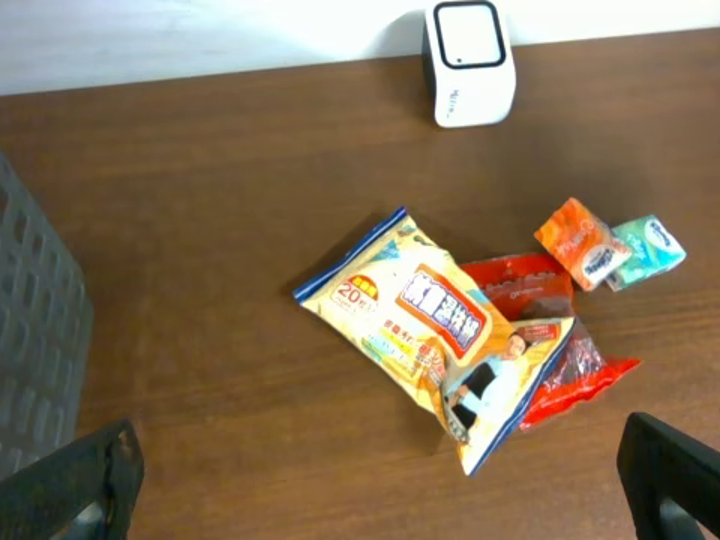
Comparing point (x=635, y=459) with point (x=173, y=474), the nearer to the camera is point (x=635, y=459).
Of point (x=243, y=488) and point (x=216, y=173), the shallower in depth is point (x=243, y=488).
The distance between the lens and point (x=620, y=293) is 45 cm.
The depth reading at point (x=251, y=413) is 40 cm.
